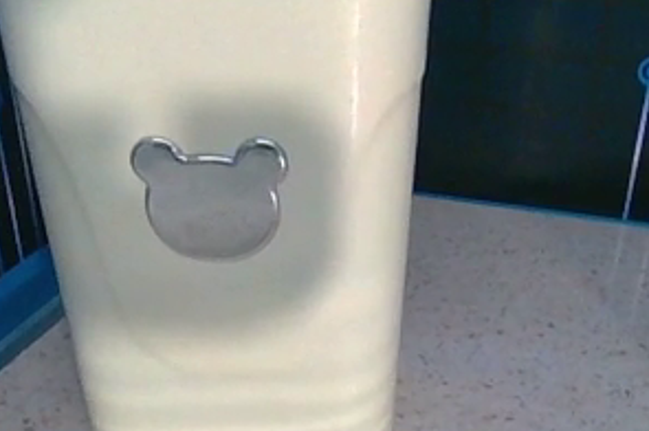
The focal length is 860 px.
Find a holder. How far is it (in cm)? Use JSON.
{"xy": [221, 188], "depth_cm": 26.0}
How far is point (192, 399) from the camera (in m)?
0.306
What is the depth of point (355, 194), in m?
0.263
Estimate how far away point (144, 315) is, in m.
0.287
